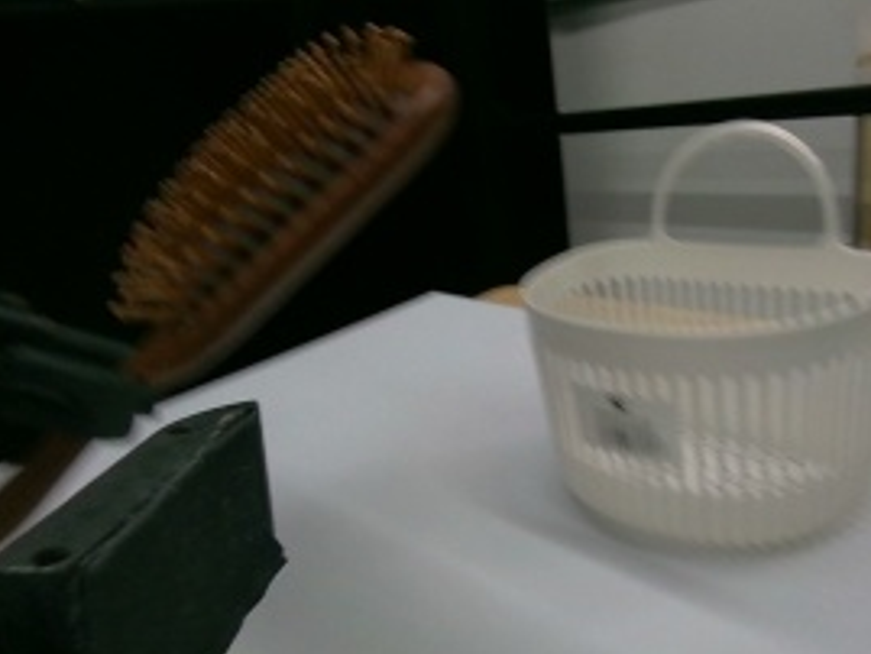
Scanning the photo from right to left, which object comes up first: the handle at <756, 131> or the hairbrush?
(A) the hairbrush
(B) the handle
B
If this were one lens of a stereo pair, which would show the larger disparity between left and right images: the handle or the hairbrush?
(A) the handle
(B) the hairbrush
B
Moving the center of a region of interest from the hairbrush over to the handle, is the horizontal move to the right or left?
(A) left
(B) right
B
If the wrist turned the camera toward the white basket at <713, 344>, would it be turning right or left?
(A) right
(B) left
A
